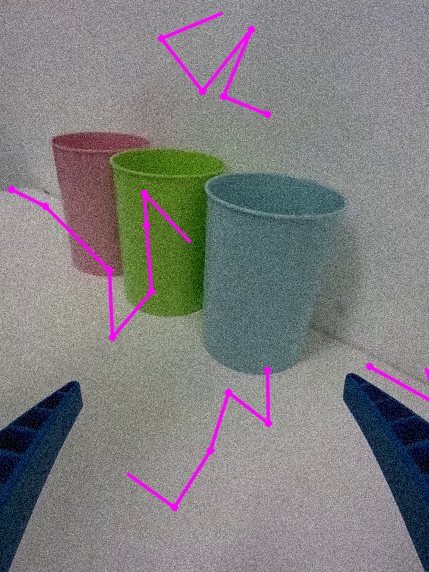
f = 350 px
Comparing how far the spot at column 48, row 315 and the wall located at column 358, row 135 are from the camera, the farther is the spot at column 48, row 315.
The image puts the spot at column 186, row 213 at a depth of 460 mm.
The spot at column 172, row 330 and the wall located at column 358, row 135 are 354 mm apart.
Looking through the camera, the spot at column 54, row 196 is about 953 mm away.
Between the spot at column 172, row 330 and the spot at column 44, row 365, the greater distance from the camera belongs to the spot at column 172, row 330.
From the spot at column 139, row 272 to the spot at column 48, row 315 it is 155 mm.
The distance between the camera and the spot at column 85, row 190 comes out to 553 mm.
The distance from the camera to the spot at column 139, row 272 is 520 mm.
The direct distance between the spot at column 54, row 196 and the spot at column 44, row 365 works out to 651 mm.
